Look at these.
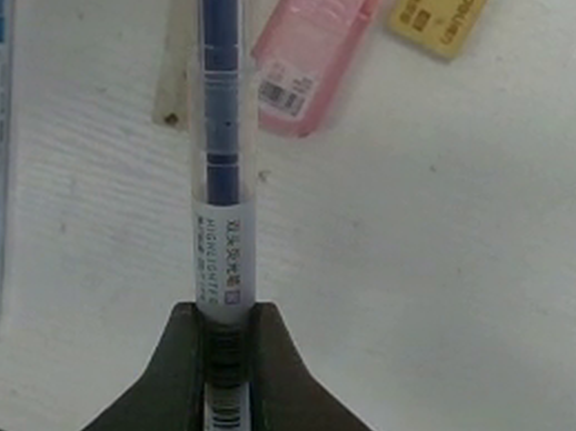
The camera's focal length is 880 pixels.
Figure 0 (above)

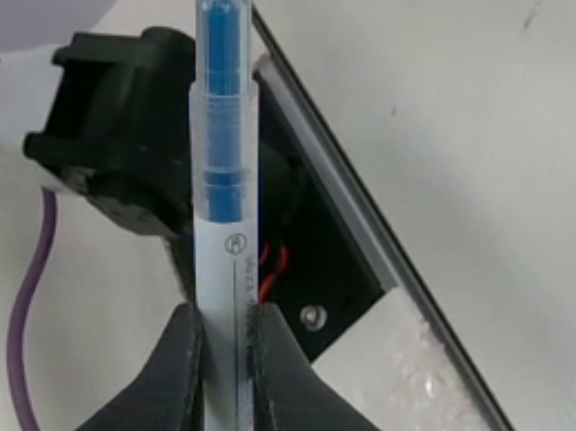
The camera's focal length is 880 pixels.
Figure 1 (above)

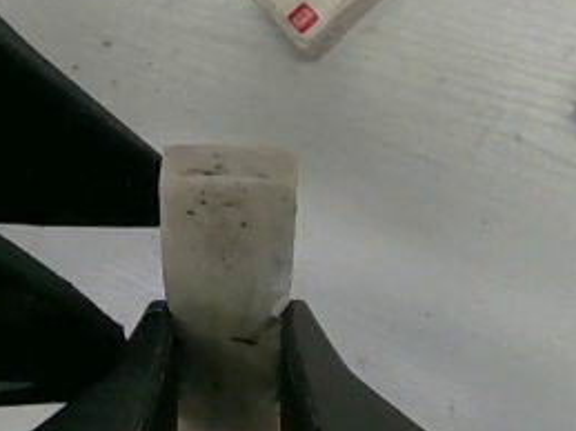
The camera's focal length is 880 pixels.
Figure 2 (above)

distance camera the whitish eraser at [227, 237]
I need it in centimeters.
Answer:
12.9 centimeters
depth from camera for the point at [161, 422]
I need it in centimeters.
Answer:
9.2 centimeters
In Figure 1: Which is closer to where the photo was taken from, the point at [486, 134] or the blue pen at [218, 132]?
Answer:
the blue pen at [218, 132]
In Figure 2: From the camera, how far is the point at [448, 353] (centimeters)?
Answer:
29.7 centimeters
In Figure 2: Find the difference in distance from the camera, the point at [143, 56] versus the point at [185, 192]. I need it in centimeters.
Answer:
20.0 centimeters
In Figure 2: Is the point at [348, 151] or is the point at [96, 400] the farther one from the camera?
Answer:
the point at [348, 151]
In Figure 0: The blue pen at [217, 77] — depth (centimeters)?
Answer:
11.5 centimeters
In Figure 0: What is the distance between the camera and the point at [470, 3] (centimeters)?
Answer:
23.8 centimeters
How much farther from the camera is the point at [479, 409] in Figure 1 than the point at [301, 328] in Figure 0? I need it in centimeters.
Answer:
10.0 centimeters
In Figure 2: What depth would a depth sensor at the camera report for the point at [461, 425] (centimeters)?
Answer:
29.5 centimeters
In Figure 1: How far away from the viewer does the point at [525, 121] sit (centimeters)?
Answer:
41.3 centimeters
